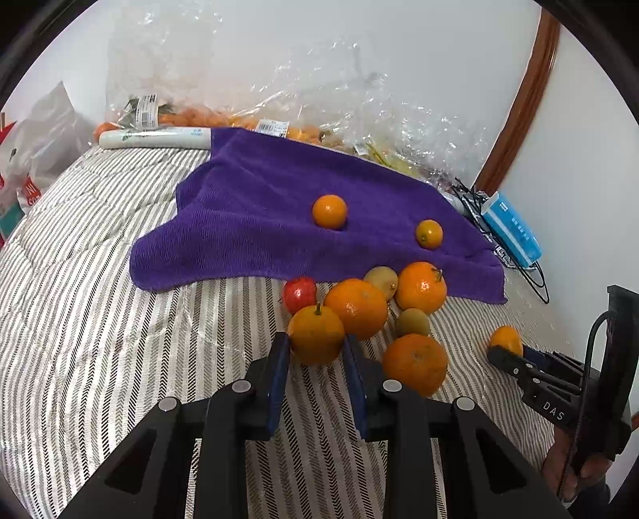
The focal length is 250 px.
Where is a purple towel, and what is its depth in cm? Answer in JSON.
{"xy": [245, 218], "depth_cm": 14.8}
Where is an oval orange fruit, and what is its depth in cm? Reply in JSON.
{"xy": [358, 303], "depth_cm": 14.1}
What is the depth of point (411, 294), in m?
0.171
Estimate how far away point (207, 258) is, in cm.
14.6
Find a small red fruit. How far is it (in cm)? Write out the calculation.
Location: (300, 290)
Opposite edges: (283, 301), (316, 286)
Span in pixels = sqrt((316 - 283)^2 + (301 - 286)^2) = 36 px
True span ≈ 2.2 cm
Depth = focal length * true span / span in pixels = 250 * 2.2 / 36 = 15.3 cm
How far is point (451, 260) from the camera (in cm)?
20.2
